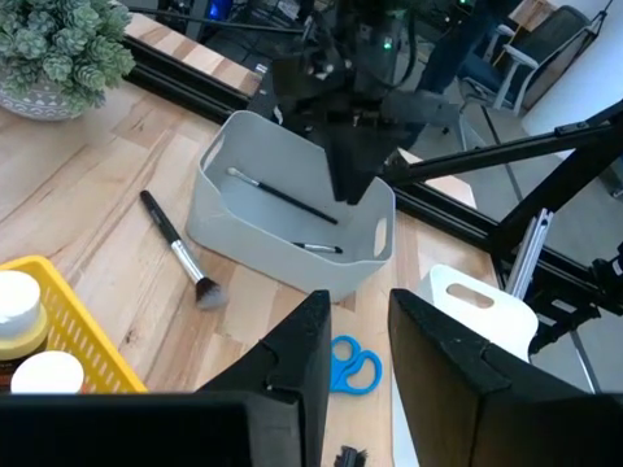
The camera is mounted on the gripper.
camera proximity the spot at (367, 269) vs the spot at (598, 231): spot at (367, 269)
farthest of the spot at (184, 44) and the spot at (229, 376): spot at (184, 44)
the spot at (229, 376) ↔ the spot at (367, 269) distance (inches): 12.8
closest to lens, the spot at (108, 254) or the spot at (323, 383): spot at (323, 383)
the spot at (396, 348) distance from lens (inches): 3.8
